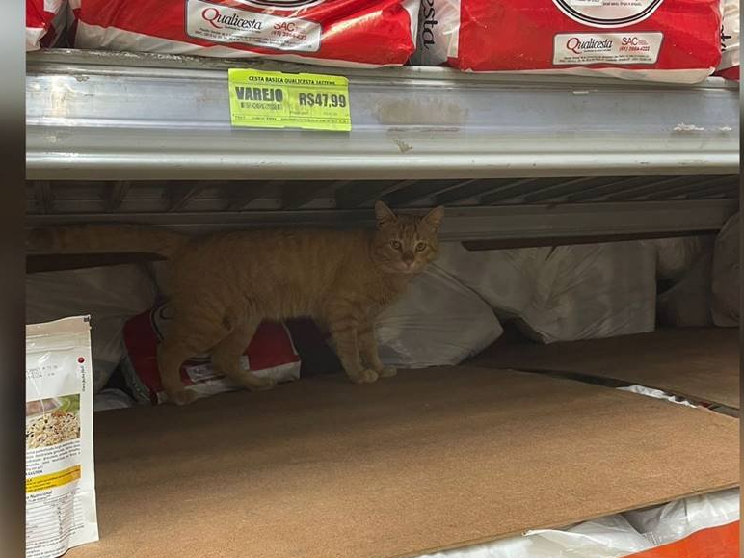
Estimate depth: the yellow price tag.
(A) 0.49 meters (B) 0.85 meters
B

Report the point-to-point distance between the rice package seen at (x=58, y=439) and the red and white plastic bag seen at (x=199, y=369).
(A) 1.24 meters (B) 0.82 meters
B

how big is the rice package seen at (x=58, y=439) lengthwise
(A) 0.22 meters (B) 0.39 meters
A

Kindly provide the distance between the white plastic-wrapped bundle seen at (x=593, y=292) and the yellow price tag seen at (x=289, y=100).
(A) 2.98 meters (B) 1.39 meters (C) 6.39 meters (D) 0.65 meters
B

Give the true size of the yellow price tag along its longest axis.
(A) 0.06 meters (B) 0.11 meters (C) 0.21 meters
B

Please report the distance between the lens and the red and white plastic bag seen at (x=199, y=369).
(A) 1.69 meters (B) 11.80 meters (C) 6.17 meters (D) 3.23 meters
A

